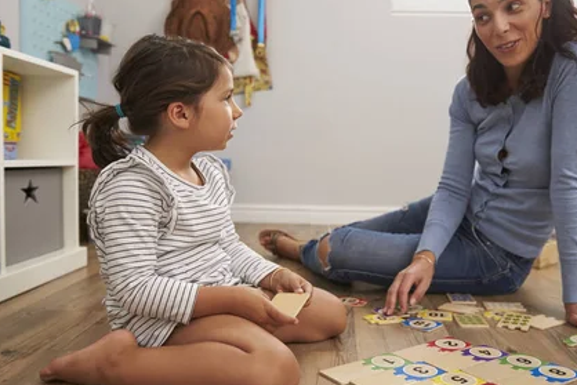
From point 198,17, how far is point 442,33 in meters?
1.29

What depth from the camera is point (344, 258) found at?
162 centimetres

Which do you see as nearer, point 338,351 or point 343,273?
point 338,351

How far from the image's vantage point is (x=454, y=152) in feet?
5.08

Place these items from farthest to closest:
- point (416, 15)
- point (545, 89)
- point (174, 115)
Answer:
point (416, 15), point (545, 89), point (174, 115)

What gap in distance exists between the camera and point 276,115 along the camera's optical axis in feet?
10.4

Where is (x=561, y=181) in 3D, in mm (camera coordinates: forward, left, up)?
(1270, -609, 24)

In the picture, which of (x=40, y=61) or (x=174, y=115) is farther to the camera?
(x=40, y=61)

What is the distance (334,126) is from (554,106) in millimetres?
1862

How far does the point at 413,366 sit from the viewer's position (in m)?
1.01

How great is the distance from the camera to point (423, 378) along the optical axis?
0.96 meters

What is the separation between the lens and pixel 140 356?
948 mm

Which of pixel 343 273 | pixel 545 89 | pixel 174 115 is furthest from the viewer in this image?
pixel 343 273

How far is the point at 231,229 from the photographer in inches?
47.1

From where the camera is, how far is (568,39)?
51.7 inches

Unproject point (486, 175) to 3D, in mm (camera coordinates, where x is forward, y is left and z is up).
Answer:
(1518, -524, 44)

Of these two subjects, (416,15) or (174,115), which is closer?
(174,115)

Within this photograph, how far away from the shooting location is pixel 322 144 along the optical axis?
10.3 ft

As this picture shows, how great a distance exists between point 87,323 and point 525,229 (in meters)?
1.05

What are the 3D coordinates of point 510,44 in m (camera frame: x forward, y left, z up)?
(1.31, -0.51, 0.34)

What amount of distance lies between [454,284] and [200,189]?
2.67ft

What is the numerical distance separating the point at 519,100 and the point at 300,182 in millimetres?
1853

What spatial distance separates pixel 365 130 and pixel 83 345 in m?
2.19
